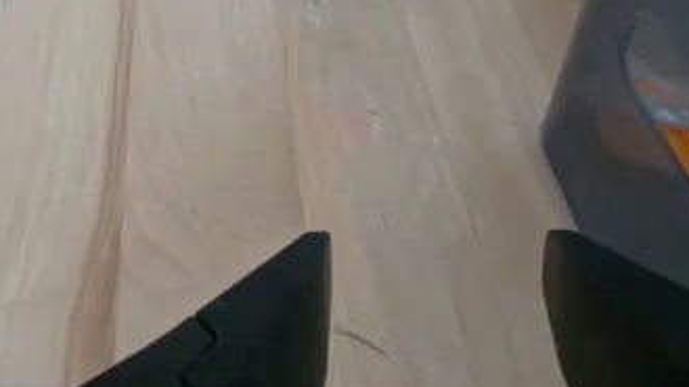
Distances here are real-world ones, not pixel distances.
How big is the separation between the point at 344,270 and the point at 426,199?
3.5 cm

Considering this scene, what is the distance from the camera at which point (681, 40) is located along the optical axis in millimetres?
138

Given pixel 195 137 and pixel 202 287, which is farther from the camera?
pixel 195 137

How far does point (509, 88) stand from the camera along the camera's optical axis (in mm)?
230

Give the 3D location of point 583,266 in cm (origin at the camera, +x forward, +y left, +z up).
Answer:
(9.0, -3.2, -1.0)

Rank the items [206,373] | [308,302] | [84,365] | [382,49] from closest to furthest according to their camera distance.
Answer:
[206,373] < [308,302] < [84,365] < [382,49]

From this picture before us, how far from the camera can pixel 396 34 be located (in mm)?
239

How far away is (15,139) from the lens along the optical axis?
7.36 inches

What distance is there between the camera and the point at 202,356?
6.7 centimetres

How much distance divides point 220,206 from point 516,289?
8.2cm

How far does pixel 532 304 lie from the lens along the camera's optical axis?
0.179 metres

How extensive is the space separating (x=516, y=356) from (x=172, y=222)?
93 millimetres

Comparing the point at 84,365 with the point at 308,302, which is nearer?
the point at 308,302

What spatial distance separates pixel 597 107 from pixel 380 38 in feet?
0.287

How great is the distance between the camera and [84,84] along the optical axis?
0.666ft

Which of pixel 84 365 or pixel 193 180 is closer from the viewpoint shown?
pixel 84 365

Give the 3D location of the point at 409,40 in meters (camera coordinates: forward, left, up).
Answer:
(0.238, -0.023, 0.054)

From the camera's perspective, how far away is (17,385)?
0.488ft

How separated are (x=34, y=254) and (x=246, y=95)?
0.249ft

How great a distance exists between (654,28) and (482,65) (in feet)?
0.303

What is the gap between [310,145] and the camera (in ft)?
0.661

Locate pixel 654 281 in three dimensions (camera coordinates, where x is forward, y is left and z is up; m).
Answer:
(0.084, -0.039, -0.011)

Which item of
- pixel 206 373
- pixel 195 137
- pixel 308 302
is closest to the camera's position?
pixel 206 373
